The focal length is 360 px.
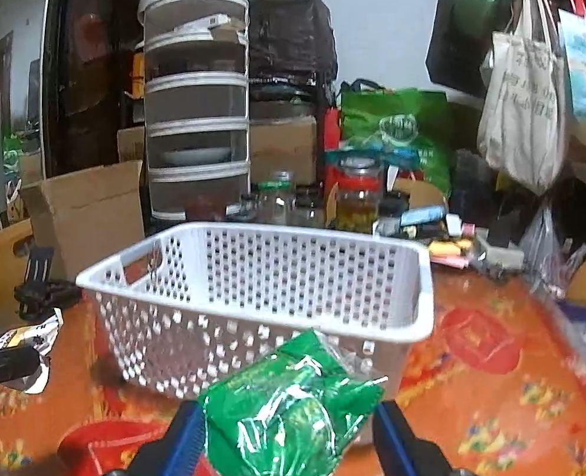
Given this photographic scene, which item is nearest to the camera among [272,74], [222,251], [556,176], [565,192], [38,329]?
[38,329]

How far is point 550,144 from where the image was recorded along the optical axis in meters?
0.685

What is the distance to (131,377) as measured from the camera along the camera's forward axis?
0.312 metres

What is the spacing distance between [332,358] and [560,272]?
3.008 ft

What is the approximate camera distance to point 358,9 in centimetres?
131.3

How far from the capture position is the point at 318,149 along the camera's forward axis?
3.863ft

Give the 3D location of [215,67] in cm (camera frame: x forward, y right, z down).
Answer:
(73.8, -16.7, -39.0)

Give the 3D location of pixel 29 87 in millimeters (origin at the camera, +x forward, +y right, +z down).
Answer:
(1316, -1249, -820)

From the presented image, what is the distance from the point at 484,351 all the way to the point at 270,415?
384 mm

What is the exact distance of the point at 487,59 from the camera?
2.515 feet

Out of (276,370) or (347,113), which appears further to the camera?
(347,113)

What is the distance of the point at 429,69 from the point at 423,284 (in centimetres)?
84.9

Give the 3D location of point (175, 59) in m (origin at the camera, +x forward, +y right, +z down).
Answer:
(0.729, -0.259, -0.420)

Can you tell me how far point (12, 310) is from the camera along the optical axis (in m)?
0.485

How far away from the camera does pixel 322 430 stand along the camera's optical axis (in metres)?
0.103

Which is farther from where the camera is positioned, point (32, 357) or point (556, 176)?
point (556, 176)

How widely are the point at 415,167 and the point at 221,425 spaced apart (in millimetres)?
1144

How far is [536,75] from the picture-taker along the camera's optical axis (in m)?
0.664

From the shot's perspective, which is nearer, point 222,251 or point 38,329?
point 38,329

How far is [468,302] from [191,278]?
0.416 m

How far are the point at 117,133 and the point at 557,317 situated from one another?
4.660ft

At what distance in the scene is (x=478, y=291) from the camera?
1.836 feet

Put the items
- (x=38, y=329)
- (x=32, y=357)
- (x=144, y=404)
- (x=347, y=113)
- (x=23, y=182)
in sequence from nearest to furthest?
1. (x=32, y=357)
2. (x=38, y=329)
3. (x=144, y=404)
4. (x=347, y=113)
5. (x=23, y=182)
